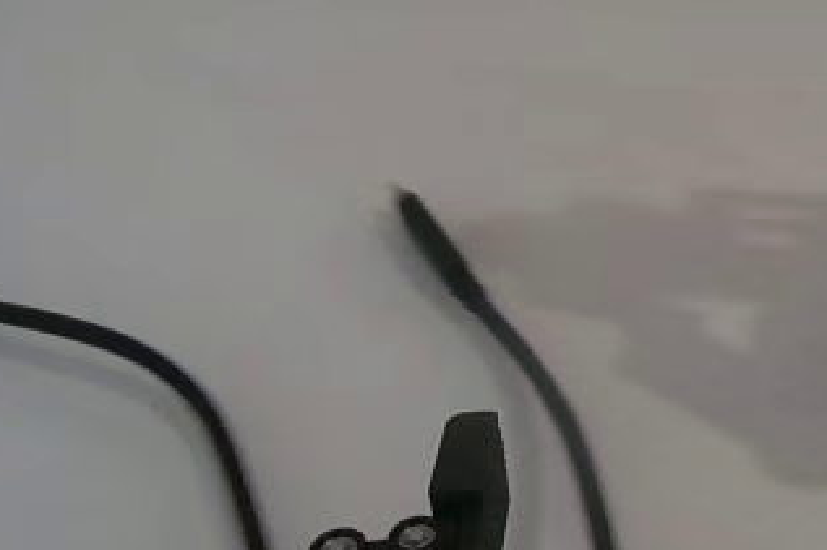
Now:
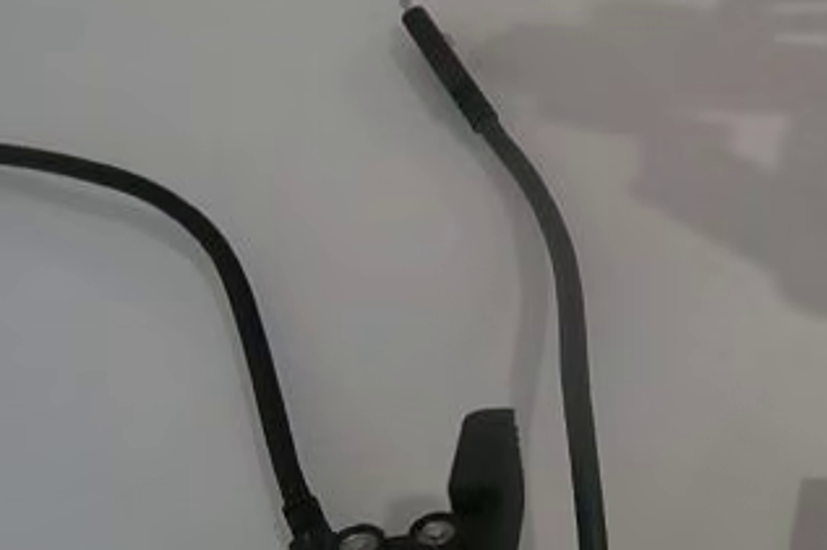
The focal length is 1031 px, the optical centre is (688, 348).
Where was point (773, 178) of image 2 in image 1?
[746, 362]
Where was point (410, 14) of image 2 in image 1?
[405, 199]
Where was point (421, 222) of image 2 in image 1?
[412, 391]
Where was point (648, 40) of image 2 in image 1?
[623, 234]
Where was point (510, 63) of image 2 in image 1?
[494, 248]
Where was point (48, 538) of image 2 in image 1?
out of view
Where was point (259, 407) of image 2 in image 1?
out of view
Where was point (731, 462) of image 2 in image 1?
out of view
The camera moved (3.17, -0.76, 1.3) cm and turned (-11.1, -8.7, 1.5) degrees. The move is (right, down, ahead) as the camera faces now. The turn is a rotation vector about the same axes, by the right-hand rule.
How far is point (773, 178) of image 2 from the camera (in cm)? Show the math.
Match in image 1: (746, 362)
Lens distortion: small
Corrected for the turn = (746, 362) rotated by (11.1, 8.7, -1.5) degrees = (906, 154)
Shift in x = 906 - 773 = 133 px
Pixels from centre = 906 - 688 = 218 px
Depth = (focal length × move right - pixels from centre × move ahead) / shift = (1031 × 3.17 - 218 × 1.3) / 133 = (3268.27 - 283.4) / 133 = 2984.87 / 133 = 22.4 cm
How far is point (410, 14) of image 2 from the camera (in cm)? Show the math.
Match in image 1: (405, 199)
Lens distortion: small
Corrected for the turn = (405, 199) rotated by (11.1, 8.7, -1.5) degrees = (553, 0)
Shift in x = 553 - 410 = 143 px
Pixels from centre = 553 - 688 = -135 px
Depth = (focal length × move right - pixels from centre × move ahead) / shift = (1031 × 3.17 - (-135) × 1.3) / 143 = (3268.27 - (-175.5)) / 143 = 3443.77 / 143 = 24.1 cm
